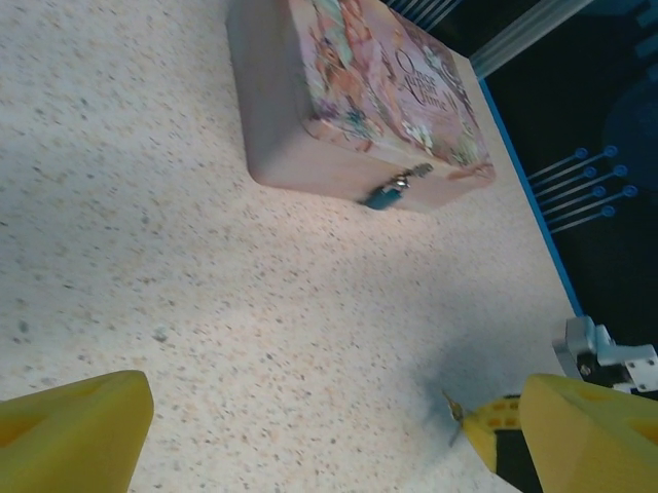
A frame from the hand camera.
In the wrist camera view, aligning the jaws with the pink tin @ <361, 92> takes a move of 0.018 meters to the right and 0.039 meters up.
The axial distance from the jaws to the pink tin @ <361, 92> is 0.250 meters.
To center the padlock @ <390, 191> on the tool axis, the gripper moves 0.048 meters to the right and 0.045 meters down.
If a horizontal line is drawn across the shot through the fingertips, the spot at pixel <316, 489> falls below it.
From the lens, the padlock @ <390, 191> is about 0.355 meters away.
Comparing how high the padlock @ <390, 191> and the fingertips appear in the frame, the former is higher.
